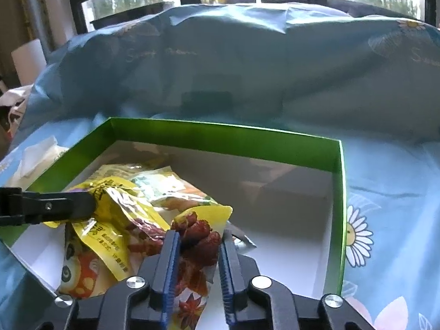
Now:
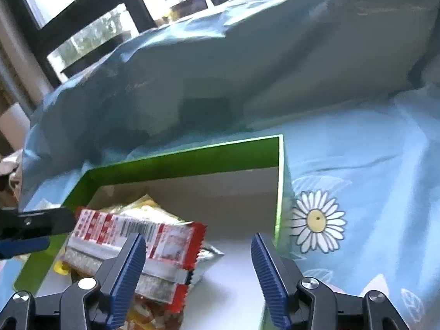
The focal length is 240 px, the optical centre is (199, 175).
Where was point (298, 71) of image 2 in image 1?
[343, 90]
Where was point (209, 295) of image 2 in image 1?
hidden
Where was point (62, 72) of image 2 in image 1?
[91, 22]
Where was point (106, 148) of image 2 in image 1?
[127, 105]
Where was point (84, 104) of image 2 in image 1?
[115, 54]
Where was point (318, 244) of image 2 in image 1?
[347, 257]
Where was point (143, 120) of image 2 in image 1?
[174, 88]
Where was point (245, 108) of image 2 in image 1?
[284, 108]
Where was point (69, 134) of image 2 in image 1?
[88, 81]
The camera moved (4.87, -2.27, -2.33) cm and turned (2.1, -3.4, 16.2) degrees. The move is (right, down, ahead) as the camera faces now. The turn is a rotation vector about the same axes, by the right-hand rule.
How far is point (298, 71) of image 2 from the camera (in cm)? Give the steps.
In image 1: (343, 90)
Lens distortion: too large to triangulate
Depth ≈ 34.3 cm
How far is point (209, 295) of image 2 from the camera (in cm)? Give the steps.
In image 1: hidden, so can't triangulate
Depth ≈ 19.1 cm
